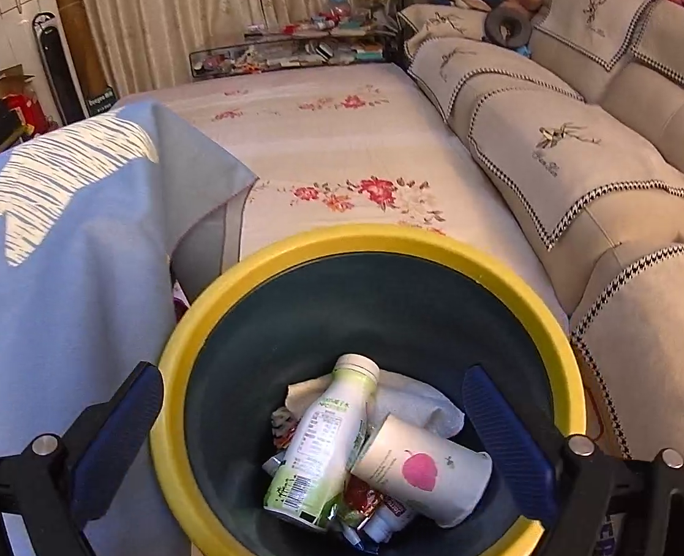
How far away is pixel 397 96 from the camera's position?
5.267 feet

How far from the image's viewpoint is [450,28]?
1439 mm

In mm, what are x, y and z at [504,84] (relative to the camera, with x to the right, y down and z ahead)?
(542, -620, 1028)

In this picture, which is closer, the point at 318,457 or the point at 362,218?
the point at 318,457

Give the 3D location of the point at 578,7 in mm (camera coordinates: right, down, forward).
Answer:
(1061, -1137, 1061)

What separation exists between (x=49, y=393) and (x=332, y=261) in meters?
0.189

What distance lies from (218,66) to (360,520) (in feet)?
8.025

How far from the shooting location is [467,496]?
0.680ft

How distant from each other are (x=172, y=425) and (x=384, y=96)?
174.2 cm

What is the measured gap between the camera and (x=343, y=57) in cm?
195.3

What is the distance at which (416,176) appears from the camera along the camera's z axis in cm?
113.7

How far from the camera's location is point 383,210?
102.4 centimetres

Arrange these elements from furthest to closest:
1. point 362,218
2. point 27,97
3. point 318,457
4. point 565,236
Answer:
point 27,97 > point 362,218 > point 565,236 > point 318,457

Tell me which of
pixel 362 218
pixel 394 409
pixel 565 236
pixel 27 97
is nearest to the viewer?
pixel 394 409

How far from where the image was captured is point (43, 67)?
148.5 cm

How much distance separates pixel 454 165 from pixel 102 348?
121.0 cm

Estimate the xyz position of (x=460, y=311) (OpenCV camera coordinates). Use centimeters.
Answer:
(8.2, 2.3, 25.1)

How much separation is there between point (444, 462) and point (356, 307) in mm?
131

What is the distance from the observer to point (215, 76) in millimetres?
2002

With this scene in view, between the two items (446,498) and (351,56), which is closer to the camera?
(446,498)

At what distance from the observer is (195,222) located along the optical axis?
35.6 cm

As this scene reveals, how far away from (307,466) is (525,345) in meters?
0.168

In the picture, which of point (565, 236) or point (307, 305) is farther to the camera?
point (565, 236)
